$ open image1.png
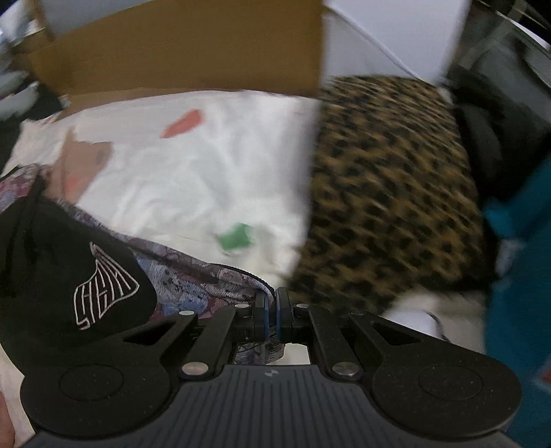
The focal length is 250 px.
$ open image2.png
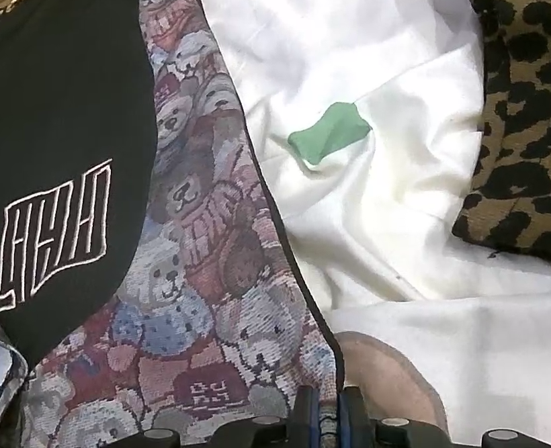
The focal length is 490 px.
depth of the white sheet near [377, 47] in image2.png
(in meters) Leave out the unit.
0.240
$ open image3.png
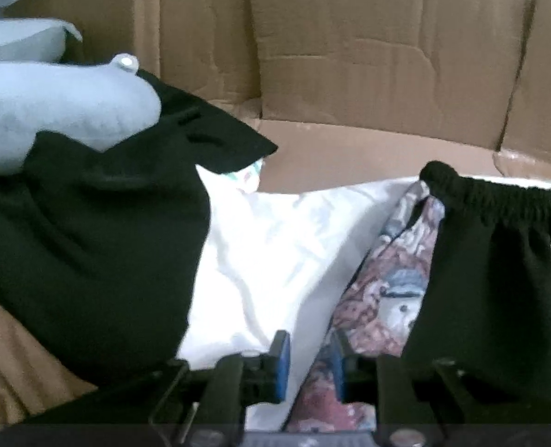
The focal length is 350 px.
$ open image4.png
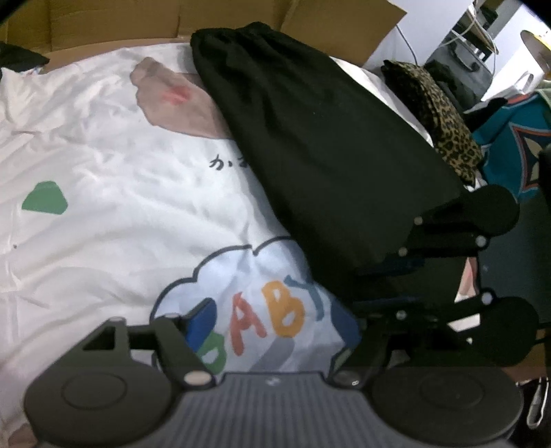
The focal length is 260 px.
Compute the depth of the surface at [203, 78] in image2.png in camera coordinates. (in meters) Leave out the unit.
0.265
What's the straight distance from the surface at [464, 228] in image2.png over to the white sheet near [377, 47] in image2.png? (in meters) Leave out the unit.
0.122
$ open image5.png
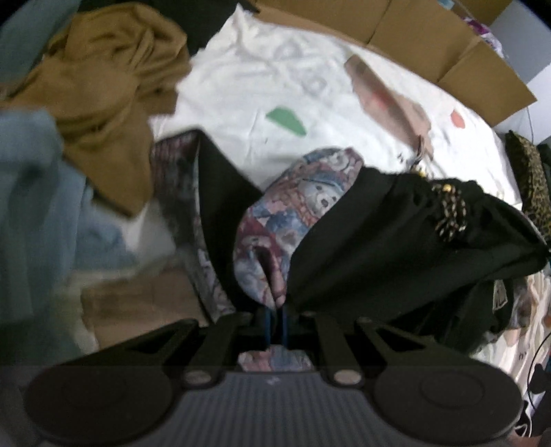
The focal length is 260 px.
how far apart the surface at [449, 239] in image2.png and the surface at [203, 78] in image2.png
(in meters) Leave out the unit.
0.161
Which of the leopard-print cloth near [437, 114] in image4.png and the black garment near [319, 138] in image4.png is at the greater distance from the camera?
leopard-print cloth
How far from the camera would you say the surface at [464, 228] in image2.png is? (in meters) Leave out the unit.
0.160
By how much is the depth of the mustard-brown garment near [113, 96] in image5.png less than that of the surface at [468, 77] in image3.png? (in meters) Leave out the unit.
0.113
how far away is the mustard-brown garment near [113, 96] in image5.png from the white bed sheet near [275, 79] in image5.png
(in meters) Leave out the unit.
0.225
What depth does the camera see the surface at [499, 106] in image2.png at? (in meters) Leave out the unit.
0.193
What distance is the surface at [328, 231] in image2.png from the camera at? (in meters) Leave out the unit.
0.185
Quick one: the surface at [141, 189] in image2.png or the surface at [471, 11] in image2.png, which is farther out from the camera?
surface at [141, 189] in image2.png
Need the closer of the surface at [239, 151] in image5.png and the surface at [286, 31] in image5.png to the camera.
surface at [239, 151] in image5.png
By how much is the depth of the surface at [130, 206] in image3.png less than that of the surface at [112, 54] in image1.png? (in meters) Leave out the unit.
0.238
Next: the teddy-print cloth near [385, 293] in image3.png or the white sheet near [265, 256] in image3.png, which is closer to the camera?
teddy-print cloth
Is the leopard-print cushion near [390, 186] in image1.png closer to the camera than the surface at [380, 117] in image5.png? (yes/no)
Yes.
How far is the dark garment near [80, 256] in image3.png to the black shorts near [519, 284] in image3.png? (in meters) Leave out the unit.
0.269
